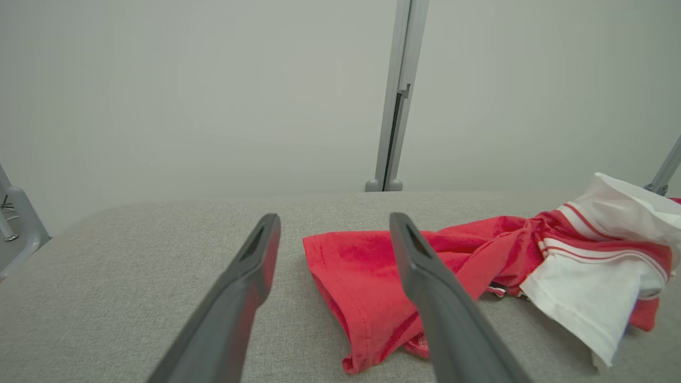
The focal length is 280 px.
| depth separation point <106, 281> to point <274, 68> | 378 millimeters |
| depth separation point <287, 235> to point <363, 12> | 270 millimeters |
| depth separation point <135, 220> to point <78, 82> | 222 millimeters |
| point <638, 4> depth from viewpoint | 660 millimeters |
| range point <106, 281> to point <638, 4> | 1213 millimeters |
